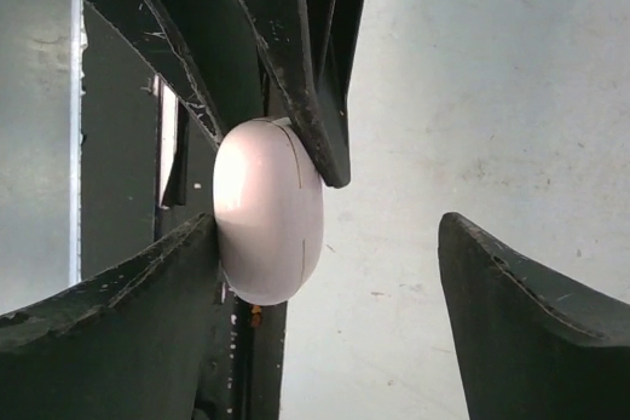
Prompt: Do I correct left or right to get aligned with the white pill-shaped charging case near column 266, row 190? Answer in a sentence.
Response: It's left for the white pill-shaped charging case near column 266, row 190.

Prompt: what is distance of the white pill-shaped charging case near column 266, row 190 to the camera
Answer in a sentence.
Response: I'd say 138 mm.

